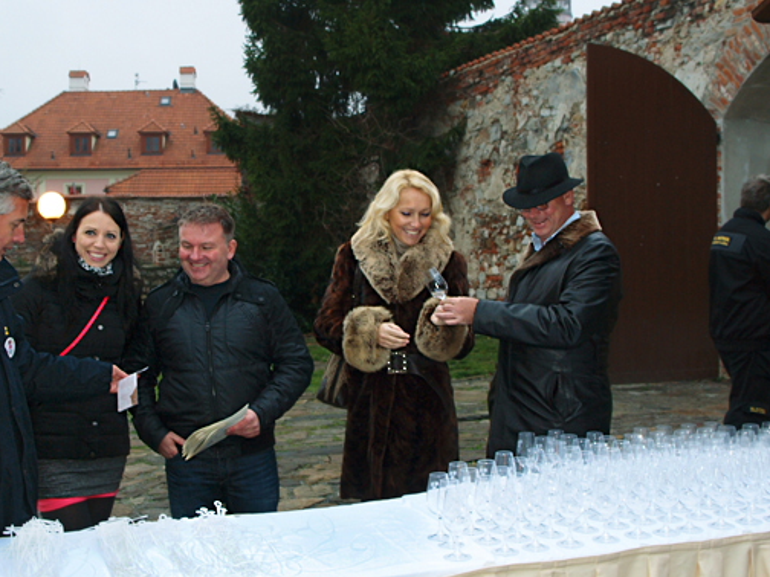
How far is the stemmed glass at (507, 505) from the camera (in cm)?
206.4
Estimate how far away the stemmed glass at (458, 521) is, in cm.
203.7
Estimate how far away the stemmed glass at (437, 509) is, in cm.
220.7
